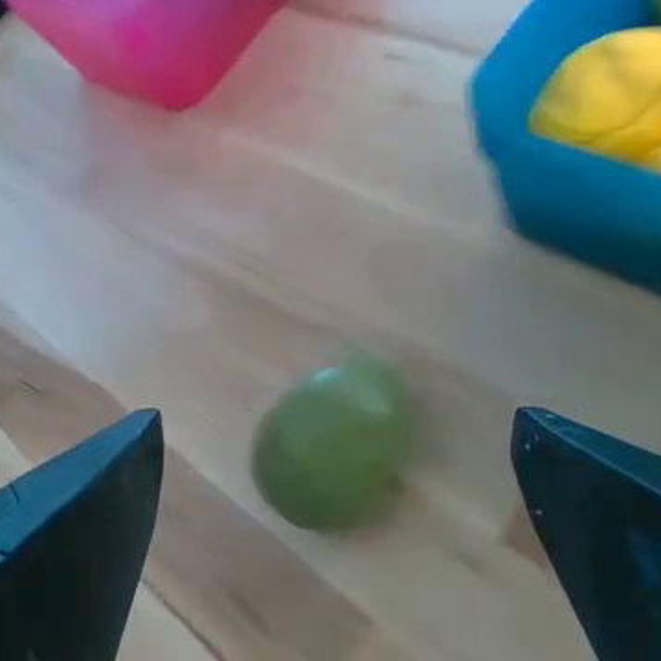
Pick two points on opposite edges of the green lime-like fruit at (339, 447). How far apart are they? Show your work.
Actual span ~ 5.4 cm
Edge pixels: (259, 488), (410, 413)
Apparent span = sqrt((410 - 259)**2 + (488 - 413)**2) = 169 px
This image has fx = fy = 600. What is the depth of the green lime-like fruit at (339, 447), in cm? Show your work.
Depth = focal length * actual span / apparent span = 600 * 5.4 / 169 = 19.2 cm
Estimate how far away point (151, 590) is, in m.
0.22
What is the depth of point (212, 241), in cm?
27.9
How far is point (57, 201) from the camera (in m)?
0.33
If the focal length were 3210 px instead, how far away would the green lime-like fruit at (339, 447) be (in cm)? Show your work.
Depth = focal length * actual span / apparent span = 3210 * 5.4 / 169 = 102.6 cm
